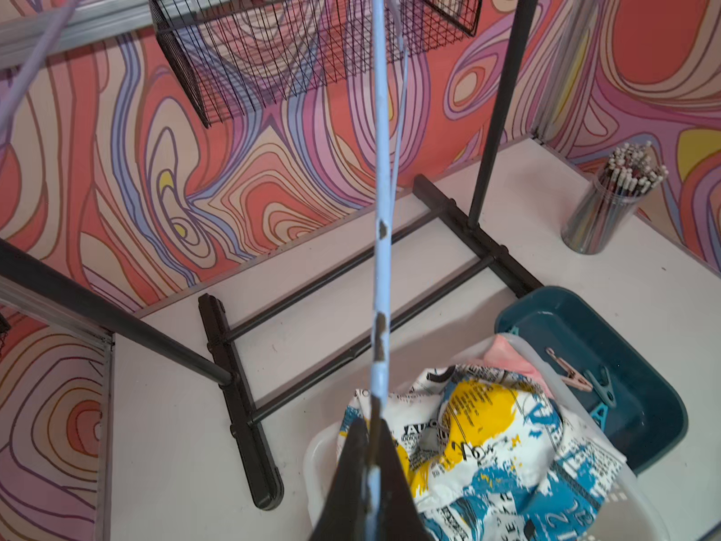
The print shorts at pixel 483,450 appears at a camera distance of 12 in.
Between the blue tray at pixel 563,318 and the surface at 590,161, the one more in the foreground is the blue tray at pixel 563,318.
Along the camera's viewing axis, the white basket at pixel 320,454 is 16 in out.
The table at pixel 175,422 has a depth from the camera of 21 in.
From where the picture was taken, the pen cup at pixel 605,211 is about 21 in away.
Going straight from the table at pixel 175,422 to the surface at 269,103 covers 22 in.
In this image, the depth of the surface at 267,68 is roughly 19 in.
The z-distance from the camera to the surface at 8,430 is 18 in.
